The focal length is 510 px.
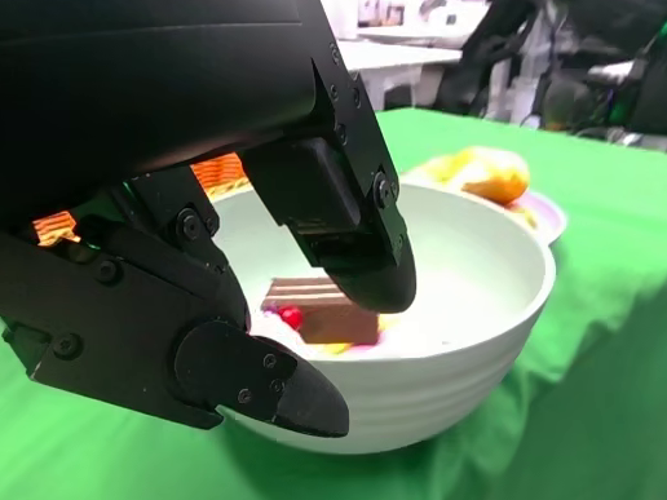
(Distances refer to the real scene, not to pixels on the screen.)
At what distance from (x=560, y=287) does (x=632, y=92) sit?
15.7cm

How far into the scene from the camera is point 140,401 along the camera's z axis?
0.10 metres

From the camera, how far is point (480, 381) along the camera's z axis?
7.74 inches

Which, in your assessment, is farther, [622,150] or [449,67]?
[449,67]

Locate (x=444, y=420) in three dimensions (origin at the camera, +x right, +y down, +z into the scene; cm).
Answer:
(4.5, 7.0, 20.5)

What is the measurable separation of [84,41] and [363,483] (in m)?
0.23

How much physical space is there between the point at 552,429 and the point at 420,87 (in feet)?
5.84

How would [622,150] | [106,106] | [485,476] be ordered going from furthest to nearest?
[622,150] → [485,476] → [106,106]

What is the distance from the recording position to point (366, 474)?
244 mm

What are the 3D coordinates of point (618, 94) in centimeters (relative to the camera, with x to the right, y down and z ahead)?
(17.4, -9.5, 30.8)

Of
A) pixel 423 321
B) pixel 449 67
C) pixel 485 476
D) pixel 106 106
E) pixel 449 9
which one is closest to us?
pixel 106 106

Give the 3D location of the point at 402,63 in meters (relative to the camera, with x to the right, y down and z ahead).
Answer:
(0.188, -0.506, 1.378)

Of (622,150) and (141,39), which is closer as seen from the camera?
(141,39)

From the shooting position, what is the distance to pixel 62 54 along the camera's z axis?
6.6 centimetres

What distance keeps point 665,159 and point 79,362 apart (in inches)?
31.75

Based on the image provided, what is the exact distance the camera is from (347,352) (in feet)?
0.92

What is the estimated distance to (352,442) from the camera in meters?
0.20

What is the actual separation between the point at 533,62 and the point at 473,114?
0.75m

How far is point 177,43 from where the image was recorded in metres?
0.08

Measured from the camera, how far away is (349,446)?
208 millimetres

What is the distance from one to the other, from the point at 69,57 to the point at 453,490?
242 mm

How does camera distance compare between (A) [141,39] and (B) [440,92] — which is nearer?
(A) [141,39]

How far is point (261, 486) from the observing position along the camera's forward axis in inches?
9.31
